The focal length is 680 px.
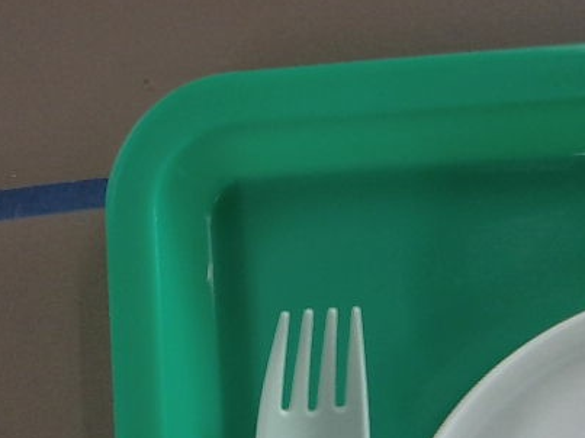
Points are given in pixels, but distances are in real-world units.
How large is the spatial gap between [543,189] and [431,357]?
61 mm

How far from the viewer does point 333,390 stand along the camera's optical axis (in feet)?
0.55

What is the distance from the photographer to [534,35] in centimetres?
21.4

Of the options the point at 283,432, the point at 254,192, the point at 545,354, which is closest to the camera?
the point at 283,432

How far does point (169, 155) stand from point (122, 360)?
56 millimetres

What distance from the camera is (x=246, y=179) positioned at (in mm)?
207

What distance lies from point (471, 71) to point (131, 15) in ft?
0.36

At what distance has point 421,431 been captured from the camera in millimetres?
200

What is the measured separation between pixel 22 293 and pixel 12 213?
2.6 centimetres

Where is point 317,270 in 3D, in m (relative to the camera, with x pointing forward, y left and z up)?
(0.206, -0.008, -0.016)

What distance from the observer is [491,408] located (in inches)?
7.47

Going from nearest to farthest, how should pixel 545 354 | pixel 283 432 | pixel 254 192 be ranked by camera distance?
pixel 283 432, pixel 545 354, pixel 254 192

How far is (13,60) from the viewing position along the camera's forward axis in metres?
0.22

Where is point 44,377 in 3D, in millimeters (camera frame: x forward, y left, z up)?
(209, 78, -50)

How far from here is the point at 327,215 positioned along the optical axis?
208mm

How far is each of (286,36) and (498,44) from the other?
0.216ft

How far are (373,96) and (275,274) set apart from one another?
0.06 m

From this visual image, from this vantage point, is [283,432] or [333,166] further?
[333,166]

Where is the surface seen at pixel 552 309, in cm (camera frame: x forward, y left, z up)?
(20.3, -7.7, -2.7)

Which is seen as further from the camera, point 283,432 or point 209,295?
point 209,295

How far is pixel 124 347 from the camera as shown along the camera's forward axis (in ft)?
0.58

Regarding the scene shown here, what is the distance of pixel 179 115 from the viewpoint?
0.18 m

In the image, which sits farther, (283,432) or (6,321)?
(6,321)
